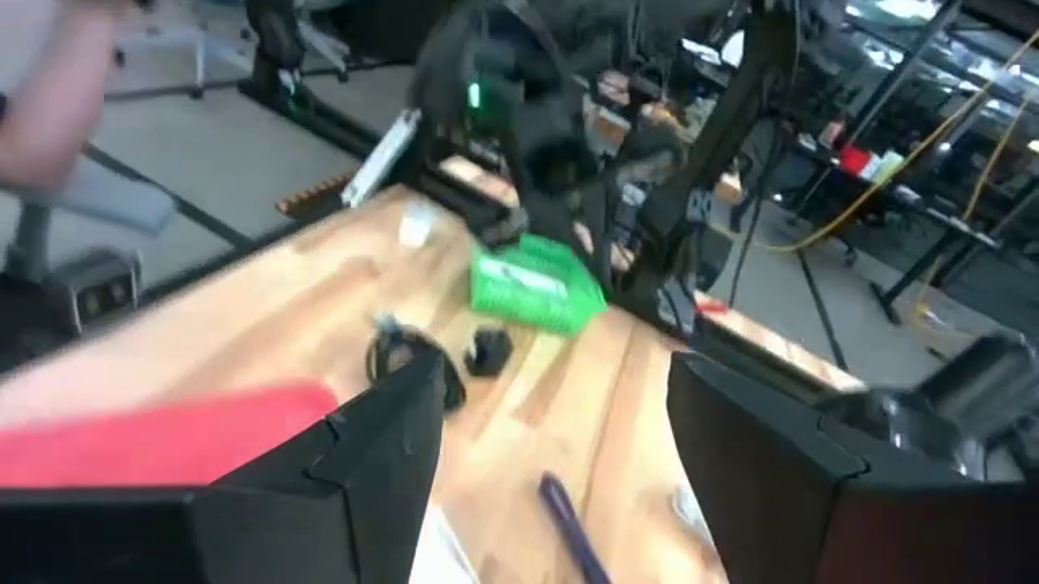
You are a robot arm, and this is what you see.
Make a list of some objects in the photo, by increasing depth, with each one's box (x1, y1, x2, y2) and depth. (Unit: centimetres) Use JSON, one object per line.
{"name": "small black object", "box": [464, 328, 513, 378], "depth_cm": 48.1}
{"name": "office chair", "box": [106, 0, 252, 101], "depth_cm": 283.7}

